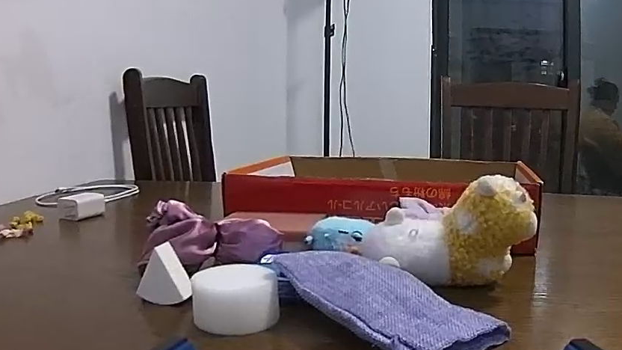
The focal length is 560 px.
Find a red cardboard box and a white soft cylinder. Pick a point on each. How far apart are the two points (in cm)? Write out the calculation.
Red cardboard box: pixel (285, 183), depth ≈ 55.8 cm
White soft cylinder: pixel (235, 298), depth ≈ 33.6 cm
Difference across the image ≈ 8.3 cm
Depth difference = 55.8 - 33.6 = 22.2 cm
Straight-line distance = √(difference across the image² + depth difference²) = √(8.3² + 22.2²) = 23.7 cm
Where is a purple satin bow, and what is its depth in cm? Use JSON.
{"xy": [227, 241], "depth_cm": 44.1}
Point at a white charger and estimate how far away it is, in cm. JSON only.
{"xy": [81, 203], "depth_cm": 66.1}
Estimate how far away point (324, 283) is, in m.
0.34
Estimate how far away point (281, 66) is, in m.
2.20
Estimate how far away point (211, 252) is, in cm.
43.4
